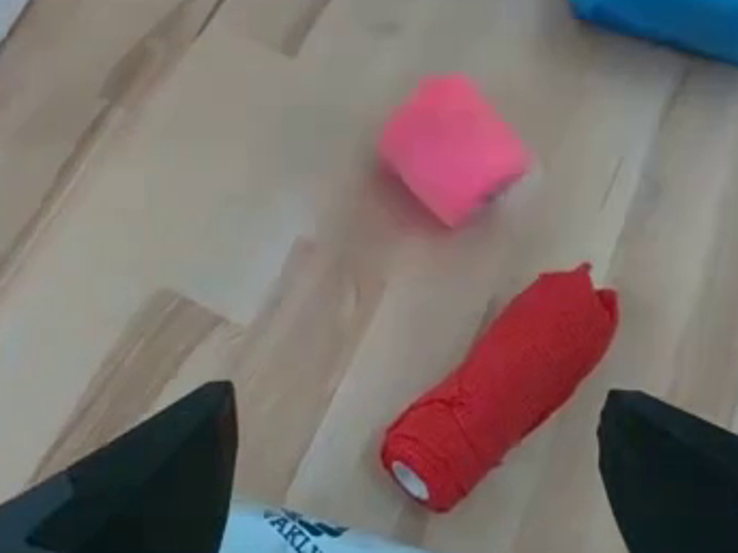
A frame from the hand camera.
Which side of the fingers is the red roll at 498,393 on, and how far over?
About 2 inches right, I think.
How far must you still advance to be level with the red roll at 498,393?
Estimated 7 inches.
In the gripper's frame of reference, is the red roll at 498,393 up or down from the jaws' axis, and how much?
It's 4 inches down in the gripper's frame.
